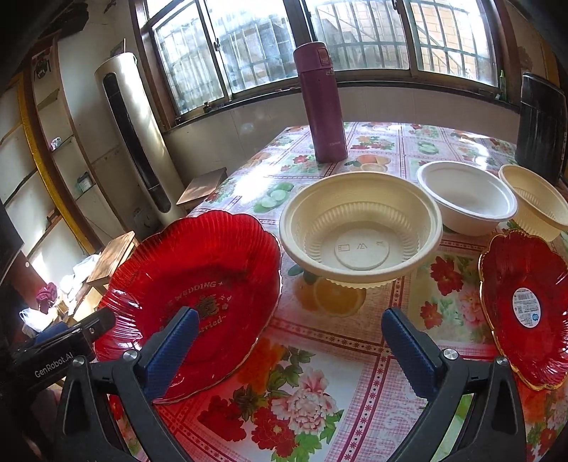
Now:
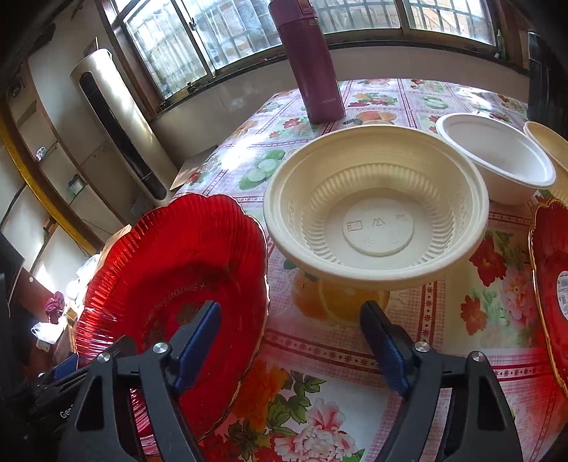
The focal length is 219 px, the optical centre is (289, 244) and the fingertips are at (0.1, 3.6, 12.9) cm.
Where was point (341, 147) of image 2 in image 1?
[339, 187]
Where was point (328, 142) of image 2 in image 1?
[330, 182]
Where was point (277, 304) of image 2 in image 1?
[281, 300]
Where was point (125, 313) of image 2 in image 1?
[145, 301]
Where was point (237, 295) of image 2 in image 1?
[251, 290]
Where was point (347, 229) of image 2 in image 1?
[338, 249]
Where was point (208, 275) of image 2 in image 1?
[226, 275]
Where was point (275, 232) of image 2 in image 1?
[288, 243]
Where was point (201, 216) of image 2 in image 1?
[224, 229]
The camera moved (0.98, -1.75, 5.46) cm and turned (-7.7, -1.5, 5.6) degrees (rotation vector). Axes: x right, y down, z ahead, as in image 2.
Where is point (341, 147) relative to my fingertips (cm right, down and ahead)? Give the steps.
Same point in image 1: (339, 187)
Lens distortion: small
Without the rotation = (339, 187) rotated by (7.7, 1.5, -5.6) degrees = (340, 149)
Shift in y = 149 - 147 = 2 px, too small to triangulate
Estimated depth ≈ 18.3 cm
Right of the camera ≈ 4.8 cm
Down from the camera ≈ -8.9 cm
Offset = (right, down, depth) - fingertips = (4.8, -8.9, 18.3) - (0.1, 3.6, 12.9) = (4.7, -12.5, 5.4) cm
Would the fingertips close on that exact spot? no
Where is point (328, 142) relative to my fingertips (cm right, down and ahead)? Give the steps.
Same point in image 1: (330, 182)
Lens distortion: small
Without the rotation = (330, 182) rotated by (7.7, 1.5, -5.6) degrees = (330, 144)
Shift in x = 330 - 328 = 2 px, too small to triangulate
Estimated depth ≈ 17.8 cm
Right of the camera ≈ 3.5 cm
Down from the camera ≈ -9.1 cm
Offset = (right, down, depth) - fingertips = (3.5, -9.1, 17.8) - (0.1, 3.6, 12.9) = (3.4, -12.7, 4.9) cm
Would the fingertips close on that exact spot? no
